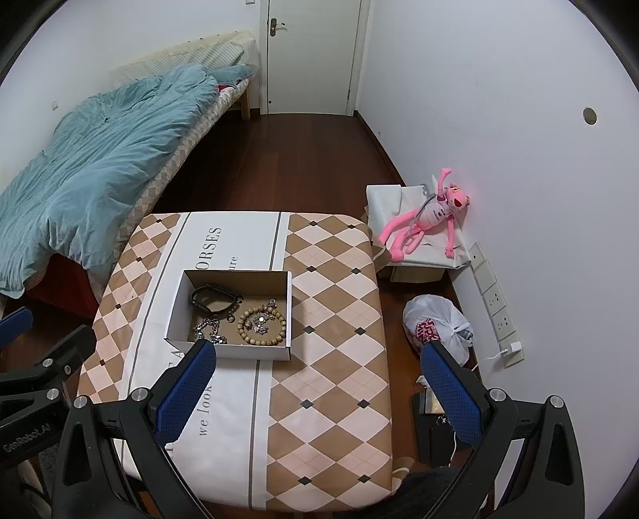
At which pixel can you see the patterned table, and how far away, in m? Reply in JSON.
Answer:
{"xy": [332, 379], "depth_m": 0.346}

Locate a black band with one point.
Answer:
(213, 300)

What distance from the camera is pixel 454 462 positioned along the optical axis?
556 millimetres

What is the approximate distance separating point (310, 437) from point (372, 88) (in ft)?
7.310

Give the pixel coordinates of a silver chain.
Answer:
[207, 331]

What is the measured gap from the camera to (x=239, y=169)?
1444mm

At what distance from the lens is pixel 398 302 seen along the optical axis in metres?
0.937

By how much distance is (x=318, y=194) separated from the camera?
1.330 m

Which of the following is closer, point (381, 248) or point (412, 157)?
point (381, 248)

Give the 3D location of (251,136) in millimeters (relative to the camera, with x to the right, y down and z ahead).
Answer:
(-539, -1106, 1746)

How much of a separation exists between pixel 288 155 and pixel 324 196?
530 millimetres

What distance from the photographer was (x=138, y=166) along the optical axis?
523mm

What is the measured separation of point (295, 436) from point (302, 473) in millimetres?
61

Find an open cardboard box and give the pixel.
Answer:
(286, 295)

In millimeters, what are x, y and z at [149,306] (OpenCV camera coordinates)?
(-317, 66, 385)

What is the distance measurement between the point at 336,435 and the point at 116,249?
0.652m

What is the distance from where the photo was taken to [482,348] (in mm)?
701

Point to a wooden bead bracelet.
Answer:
(262, 324)

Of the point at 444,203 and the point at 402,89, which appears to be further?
the point at 402,89

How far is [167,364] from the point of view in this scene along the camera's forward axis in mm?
331

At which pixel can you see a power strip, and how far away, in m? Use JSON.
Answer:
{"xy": [495, 303], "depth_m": 0.651}

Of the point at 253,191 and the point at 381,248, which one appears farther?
the point at 253,191

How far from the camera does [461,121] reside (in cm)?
70.4
